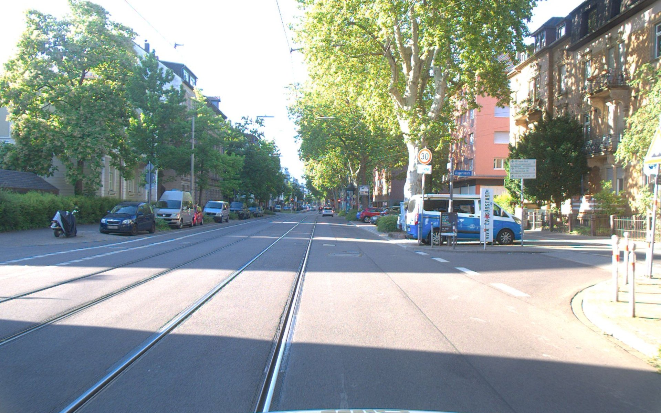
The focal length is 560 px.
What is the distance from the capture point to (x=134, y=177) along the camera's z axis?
134ft

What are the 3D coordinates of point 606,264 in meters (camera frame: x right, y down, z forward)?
(7.16, 1.56, 14.75)

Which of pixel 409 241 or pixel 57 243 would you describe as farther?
pixel 409 241

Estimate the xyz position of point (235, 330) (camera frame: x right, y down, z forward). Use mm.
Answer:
(-1222, 1491, 6797)

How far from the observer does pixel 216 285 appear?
10.6 metres

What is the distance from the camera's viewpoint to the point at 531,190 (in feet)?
113

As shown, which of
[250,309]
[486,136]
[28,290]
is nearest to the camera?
[250,309]

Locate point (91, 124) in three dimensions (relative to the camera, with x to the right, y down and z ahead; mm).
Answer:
(-15118, -4623, 34393)

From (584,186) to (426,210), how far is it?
53.1 feet

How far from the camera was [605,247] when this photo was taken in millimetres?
20816

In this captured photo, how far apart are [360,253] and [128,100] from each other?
21271mm

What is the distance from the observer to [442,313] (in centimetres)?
798

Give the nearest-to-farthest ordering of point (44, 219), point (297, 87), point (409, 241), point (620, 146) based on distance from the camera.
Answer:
1. point (620, 146)
2. point (409, 241)
3. point (44, 219)
4. point (297, 87)

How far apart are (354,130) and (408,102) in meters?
27.5

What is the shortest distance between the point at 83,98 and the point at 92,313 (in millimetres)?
32482

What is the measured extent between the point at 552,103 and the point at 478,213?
22.8 metres

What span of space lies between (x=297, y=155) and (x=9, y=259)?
59245mm

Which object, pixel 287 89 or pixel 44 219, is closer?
pixel 44 219

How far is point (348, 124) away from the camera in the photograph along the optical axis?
216 ft

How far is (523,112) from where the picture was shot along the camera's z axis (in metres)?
44.1

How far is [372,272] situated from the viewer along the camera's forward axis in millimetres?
13009

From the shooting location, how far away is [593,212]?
32.0 meters

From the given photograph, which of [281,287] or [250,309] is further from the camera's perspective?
[281,287]
